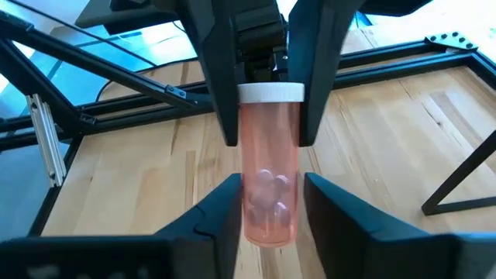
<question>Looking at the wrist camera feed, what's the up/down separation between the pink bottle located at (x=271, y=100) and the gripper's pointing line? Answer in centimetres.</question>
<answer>up by 3.7 cm</answer>
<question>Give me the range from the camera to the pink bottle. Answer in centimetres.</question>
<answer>9.3 cm</answer>
